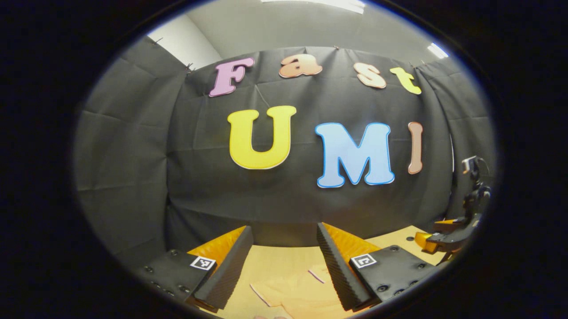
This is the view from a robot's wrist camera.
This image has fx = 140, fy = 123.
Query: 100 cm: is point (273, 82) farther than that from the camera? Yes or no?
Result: No
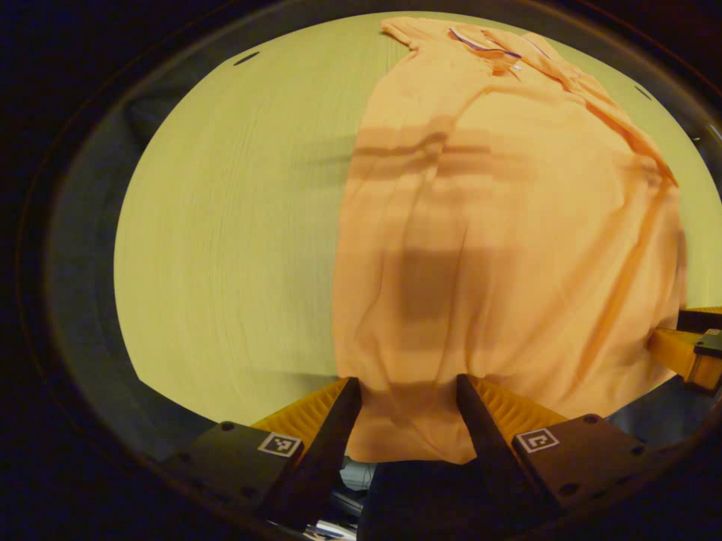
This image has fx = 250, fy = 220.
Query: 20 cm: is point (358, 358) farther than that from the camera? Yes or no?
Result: No
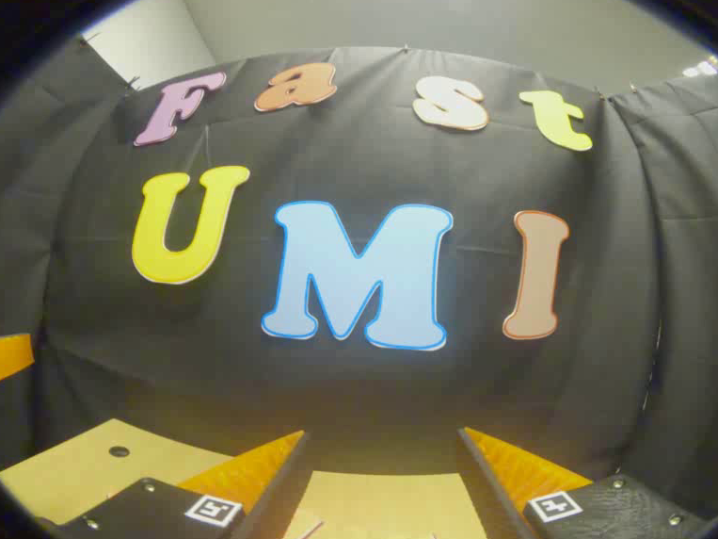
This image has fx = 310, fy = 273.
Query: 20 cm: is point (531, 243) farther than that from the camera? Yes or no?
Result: Yes
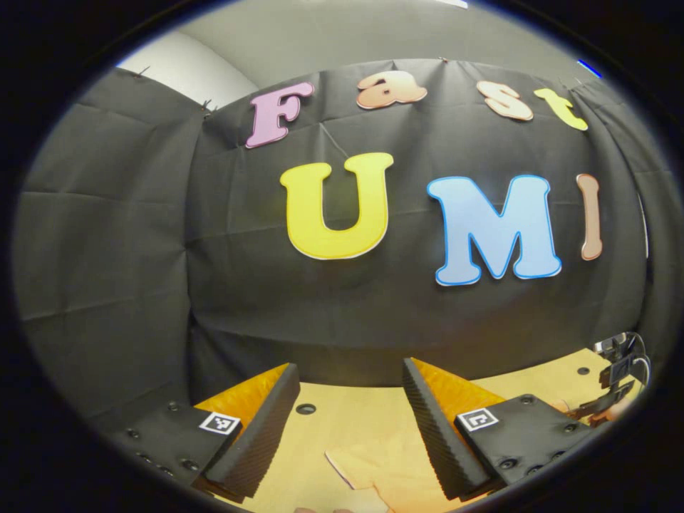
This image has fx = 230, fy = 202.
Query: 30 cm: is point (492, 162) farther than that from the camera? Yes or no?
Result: Yes
